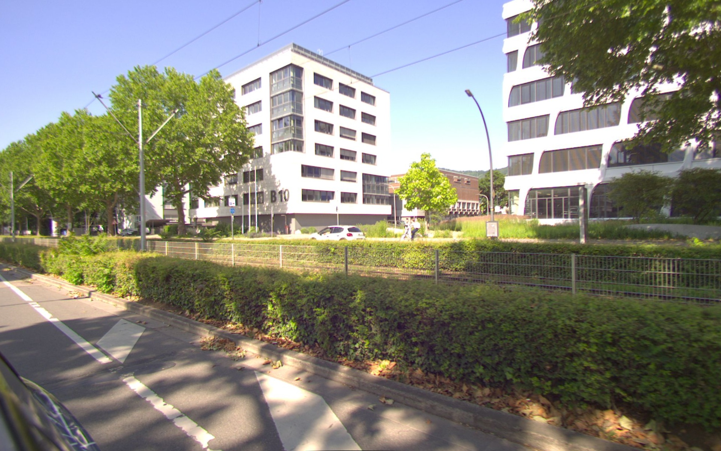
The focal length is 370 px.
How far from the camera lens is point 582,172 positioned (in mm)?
34837

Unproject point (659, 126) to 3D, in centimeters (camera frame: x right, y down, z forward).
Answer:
(1481, -463, 1819)

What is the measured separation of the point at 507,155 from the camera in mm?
39363

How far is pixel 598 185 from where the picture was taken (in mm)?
34320

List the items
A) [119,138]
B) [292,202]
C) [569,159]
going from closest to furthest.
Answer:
[569,159] → [119,138] → [292,202]

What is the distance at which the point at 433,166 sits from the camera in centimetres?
3316

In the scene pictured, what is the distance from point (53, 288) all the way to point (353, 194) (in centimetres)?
5187

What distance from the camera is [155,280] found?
7307mm

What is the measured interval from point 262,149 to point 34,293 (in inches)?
1849

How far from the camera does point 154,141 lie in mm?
38430

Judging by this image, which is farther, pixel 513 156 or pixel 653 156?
pixel 513 156

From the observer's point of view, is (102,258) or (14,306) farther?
(102,258)

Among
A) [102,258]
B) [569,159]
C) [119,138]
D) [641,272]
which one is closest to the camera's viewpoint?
[641,272]

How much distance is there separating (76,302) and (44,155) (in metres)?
63.3

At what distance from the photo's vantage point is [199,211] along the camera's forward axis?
220 feet

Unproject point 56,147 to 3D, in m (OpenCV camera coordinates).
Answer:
(-44.56, -11.05, 55.89)

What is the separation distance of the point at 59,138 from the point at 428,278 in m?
70.2

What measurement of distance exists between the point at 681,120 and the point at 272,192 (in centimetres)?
4437

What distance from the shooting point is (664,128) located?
1837 cm

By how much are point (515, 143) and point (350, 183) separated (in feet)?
87.6

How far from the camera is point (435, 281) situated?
9.46m

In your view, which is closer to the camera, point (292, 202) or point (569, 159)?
point (569, 159)

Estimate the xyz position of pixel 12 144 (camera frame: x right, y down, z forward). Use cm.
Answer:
(-6683, -1519, 7325)
